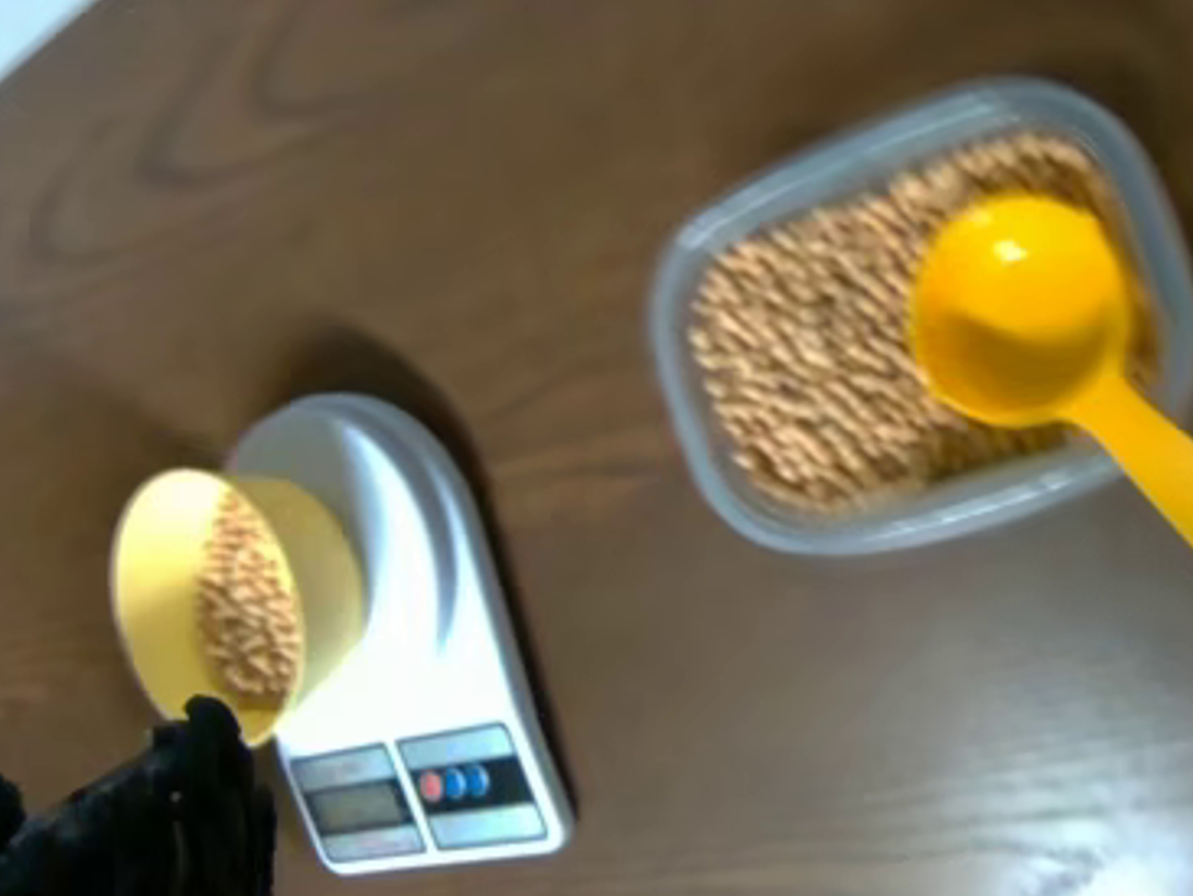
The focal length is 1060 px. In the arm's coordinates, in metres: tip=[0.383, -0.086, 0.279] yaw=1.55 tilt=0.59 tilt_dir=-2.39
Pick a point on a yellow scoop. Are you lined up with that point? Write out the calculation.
Yellow scoop: at (1025, 307)
Going straight down, the gripper lands at: (1091, 498)
Error right in the picture ≈ -0.021 m
Error up in the picture ≈ 0.055 m
Picture right, in the arm's axes = (cos(yaw), sin(yaw)) = (cos(1.55), sin(1.55)) = (0.021, 1.000)
Picture up, in the arm's axes = (-sin(yaw), cos(yaw)) = (-1.000, 0.021)
Move = error right × picture right + error up × picture up = -0.021 × (0.021, 1.000) + 0.055 × (-1.000, 0.021) = (-0.055, -0.020) m
Goal = tip + move = (0.383, -0.086) + (-0.055, -0.020) = (0.328, -0.106) m
Length of the move = √((-0.055)² + (-0.020)²) = 0.059 m
Lined up (within 0.02 m)? 0.059 ≥ 0.02, so no
